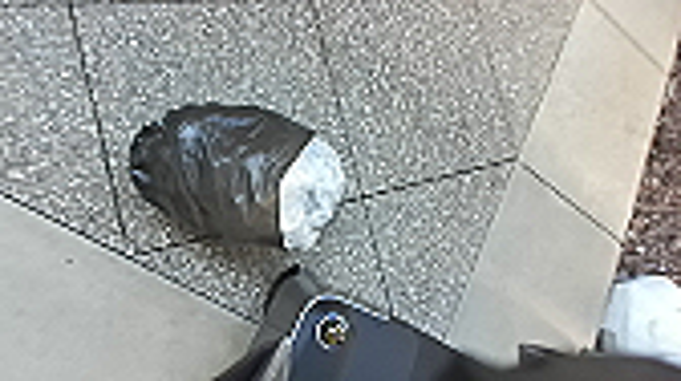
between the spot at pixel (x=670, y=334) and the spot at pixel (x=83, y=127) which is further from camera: The spot at pixel (x=670, y=334)
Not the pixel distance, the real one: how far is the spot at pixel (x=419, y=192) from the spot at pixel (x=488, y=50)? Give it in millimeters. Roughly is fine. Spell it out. Six hundred forty-five millimetres
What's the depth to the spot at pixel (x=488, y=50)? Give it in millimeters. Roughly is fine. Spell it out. One thousand three hundred forty-eight millimetres
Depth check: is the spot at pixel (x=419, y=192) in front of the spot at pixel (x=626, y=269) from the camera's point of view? Yes
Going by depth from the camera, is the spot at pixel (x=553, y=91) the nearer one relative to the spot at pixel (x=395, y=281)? No
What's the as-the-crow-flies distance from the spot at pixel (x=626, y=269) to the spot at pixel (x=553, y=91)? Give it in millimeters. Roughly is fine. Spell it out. Seven hundred forty-five millimetres
